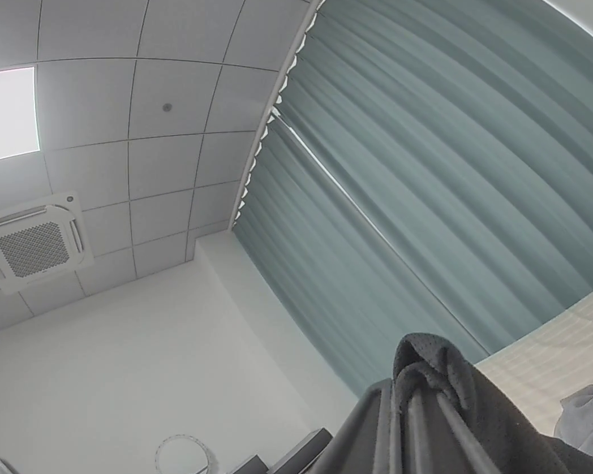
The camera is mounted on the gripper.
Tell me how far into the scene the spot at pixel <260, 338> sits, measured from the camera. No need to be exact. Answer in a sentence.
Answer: The image puts the spot at pixel <260, 338> at a depth of 10 feet.
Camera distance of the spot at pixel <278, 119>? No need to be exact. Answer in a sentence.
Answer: From the lens, the spot at pixel <278, 119> is about 8 feet away.
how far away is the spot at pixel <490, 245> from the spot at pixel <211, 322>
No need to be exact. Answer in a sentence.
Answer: The distance from the spot at pixel <211, 322> to the spot at pixel <490, 245> is 10 feet.
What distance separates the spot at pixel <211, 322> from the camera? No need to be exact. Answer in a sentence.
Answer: Along the camera's viewing axis, the spot at pixel <211, 322> is 11 feet out.
